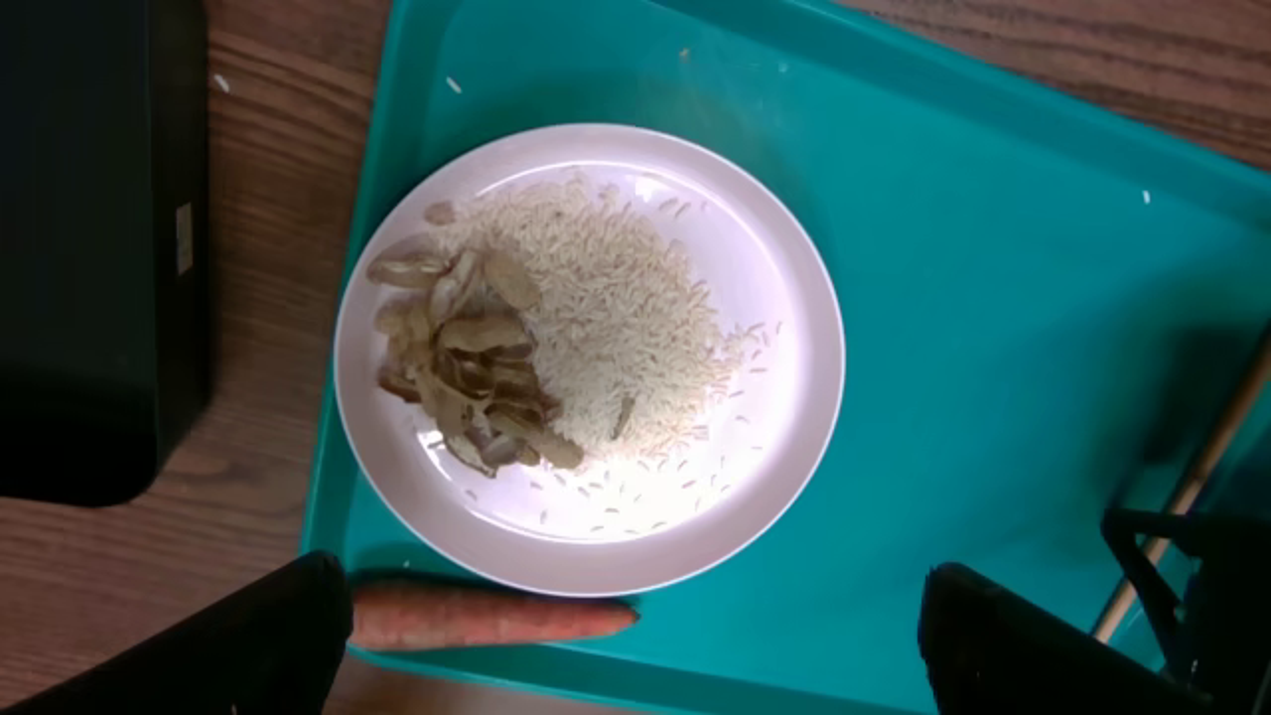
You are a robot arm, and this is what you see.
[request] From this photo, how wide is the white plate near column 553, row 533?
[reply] Maybe 184 millimetres.
